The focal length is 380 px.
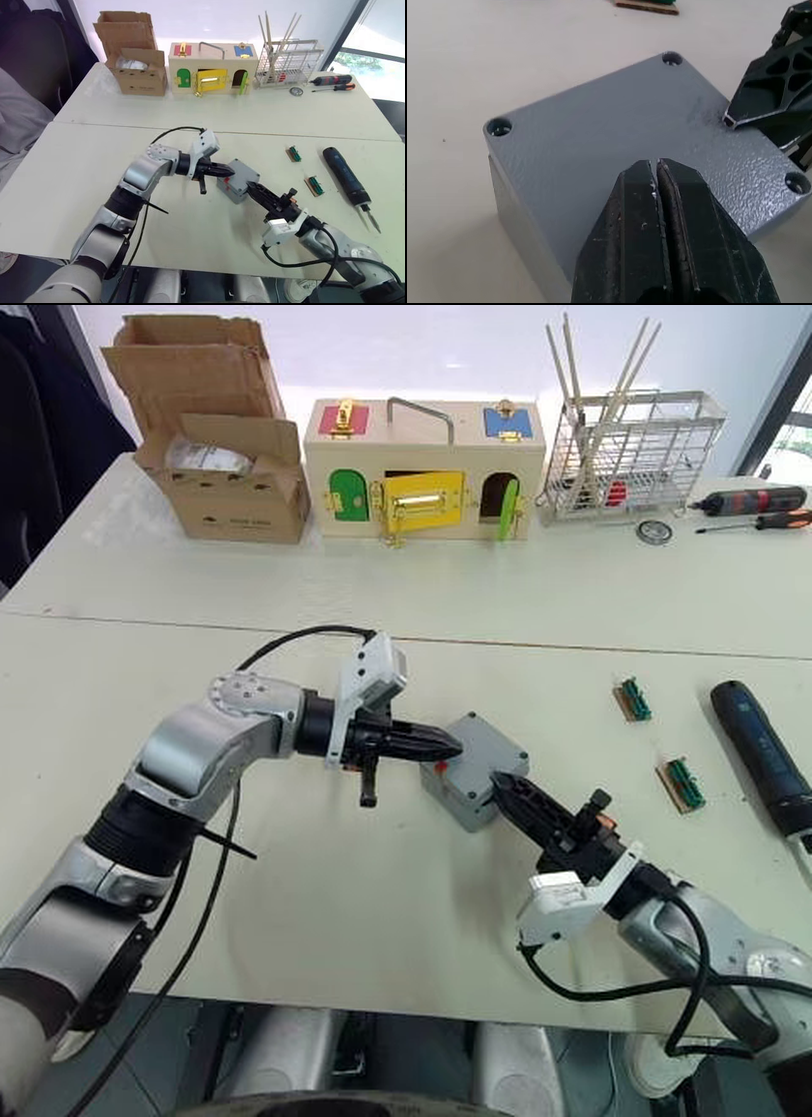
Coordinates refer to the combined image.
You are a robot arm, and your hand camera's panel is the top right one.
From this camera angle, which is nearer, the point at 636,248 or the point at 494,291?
the point at 636,248

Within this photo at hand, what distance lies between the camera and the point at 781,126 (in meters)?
0.130

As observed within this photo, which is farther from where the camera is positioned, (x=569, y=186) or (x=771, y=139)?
(x=771, y=139)

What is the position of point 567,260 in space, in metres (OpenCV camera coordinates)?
(-0.010, 0.026, 0.093)

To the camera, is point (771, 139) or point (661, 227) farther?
point (771, 139)

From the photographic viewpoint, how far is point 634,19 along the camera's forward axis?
270mm

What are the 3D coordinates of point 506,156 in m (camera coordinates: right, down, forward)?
(-0.030, 0.001, 0.110)

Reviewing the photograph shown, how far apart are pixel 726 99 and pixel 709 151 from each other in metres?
0.024

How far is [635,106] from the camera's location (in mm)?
125

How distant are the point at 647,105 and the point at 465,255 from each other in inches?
3.39

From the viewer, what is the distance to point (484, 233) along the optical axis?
14.8 cm

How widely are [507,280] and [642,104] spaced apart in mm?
80

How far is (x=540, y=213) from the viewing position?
0.333ft

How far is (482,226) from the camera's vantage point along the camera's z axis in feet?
0.492

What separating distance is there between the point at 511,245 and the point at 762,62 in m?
0.114

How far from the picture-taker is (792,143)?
135 mm

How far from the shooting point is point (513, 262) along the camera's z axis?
0.469ft

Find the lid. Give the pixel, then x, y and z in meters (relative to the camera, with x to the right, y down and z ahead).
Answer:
(629, 122), at (0.006, -0.009, 0.121)
